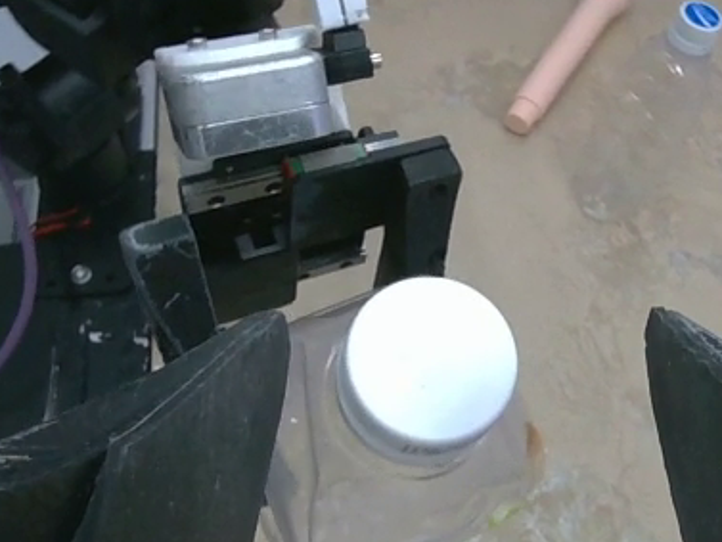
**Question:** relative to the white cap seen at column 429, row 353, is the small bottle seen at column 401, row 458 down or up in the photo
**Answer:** down

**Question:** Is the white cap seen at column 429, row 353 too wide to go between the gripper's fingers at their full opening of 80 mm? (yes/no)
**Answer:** No.

